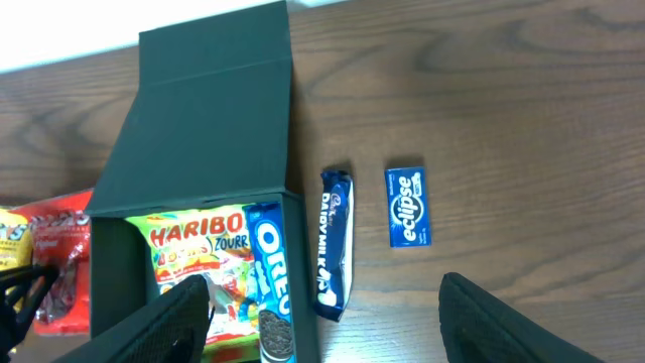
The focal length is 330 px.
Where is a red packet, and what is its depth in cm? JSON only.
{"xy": [56, 217], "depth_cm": 37.0}
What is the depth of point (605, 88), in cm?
32.4
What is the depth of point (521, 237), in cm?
31.8
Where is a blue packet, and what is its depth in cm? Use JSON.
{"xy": [335, 226], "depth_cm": 32.8}
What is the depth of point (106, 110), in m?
0.422
